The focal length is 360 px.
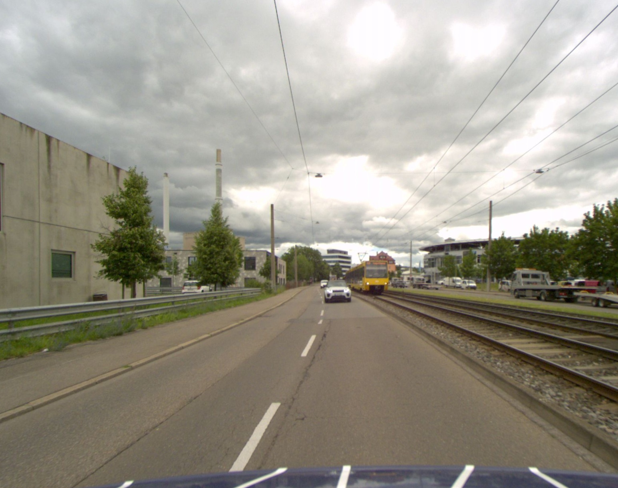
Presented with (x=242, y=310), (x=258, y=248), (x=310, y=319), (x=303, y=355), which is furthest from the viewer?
(x=258, y=248)

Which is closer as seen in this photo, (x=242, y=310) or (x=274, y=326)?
(x=274, y=326)

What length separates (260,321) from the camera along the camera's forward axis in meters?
16.3

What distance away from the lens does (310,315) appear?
59.0 feet

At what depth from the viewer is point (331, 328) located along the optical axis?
12.7 metres

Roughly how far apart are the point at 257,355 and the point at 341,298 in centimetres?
1732

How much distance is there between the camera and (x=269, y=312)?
2043 cm

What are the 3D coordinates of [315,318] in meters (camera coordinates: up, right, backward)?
(-3.44, 0.27, -16.84)

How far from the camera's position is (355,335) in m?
10.7

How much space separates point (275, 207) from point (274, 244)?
520 cm

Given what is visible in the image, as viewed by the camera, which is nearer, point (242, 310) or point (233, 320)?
point (233, 320)

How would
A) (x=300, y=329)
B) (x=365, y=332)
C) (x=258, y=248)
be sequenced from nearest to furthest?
1. (x=365, y=332)
2. (x=300, y=329)
3. (x=258, y=248)

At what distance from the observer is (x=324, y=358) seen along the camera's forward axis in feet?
25.8

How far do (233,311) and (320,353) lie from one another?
43.9ft

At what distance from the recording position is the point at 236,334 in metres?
13.0

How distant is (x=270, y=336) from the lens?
37.6 feet

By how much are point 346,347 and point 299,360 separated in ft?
5.52

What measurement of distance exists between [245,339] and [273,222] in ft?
136

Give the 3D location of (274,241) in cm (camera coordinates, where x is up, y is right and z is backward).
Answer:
(42, -477, -5192)

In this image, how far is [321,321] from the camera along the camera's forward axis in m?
15.1

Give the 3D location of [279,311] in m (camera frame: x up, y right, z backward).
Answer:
(-3.85, -1.70, -20.79)

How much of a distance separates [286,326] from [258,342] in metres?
3.58

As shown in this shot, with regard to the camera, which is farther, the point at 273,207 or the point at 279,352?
the point at 273,207
